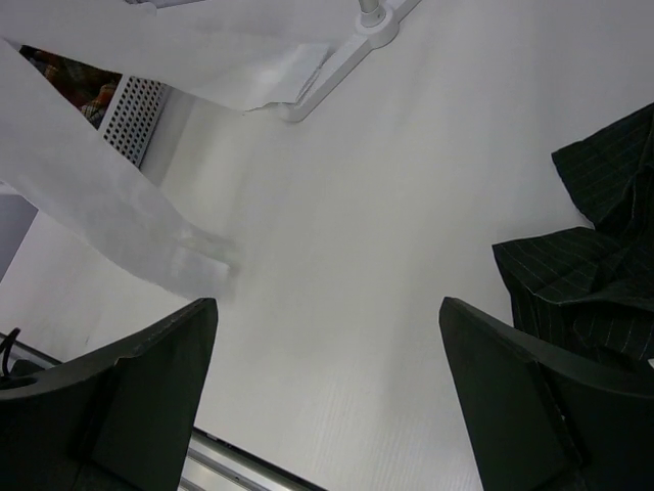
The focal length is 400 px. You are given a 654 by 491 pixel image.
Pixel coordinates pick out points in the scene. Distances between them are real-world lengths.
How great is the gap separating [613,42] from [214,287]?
540 millimetres

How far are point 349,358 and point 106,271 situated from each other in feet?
1.38

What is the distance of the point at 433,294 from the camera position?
1.339 feet

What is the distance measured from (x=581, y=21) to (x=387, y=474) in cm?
52.8

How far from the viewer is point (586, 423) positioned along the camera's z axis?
0.07 meters

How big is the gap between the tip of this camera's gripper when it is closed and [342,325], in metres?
0.29

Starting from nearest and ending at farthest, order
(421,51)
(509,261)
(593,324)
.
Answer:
(593,324) → (509,261) → (421,51)

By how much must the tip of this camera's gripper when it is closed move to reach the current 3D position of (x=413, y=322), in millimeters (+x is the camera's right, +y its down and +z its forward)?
(85, 54, 257)

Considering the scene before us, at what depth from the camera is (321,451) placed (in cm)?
39.6

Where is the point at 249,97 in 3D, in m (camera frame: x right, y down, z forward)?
(-0.124, -0.232, 0.608)

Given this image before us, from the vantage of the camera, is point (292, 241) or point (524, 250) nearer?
point (524, 250)

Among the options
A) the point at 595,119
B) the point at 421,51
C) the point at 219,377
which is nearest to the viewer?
the point at 595,119

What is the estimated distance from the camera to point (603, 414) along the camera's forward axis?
0.198ft

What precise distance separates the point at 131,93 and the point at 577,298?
646 mm

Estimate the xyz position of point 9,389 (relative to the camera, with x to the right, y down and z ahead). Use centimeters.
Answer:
(-5.4, 2.3, 6.6)

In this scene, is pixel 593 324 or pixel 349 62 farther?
pixel 349 62

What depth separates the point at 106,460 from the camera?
0.253 ft

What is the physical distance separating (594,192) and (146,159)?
2.109 feet

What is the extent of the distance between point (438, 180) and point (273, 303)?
23.9 centimetres

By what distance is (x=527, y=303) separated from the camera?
36.2cm

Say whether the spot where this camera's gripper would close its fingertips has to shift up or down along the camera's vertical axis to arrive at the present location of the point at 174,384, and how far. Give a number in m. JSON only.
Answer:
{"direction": "down", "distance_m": 0.017}

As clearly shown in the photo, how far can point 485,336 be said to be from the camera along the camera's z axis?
0.348ft

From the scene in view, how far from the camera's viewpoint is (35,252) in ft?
2.32

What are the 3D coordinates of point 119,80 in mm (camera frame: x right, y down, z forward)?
(-336, -269, 628)

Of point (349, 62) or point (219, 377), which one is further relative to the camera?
point (349, 62)

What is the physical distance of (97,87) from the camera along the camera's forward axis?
2.060ft

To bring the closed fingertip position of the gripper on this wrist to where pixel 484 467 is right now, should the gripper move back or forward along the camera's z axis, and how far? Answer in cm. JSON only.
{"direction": "back", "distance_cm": 4.1}
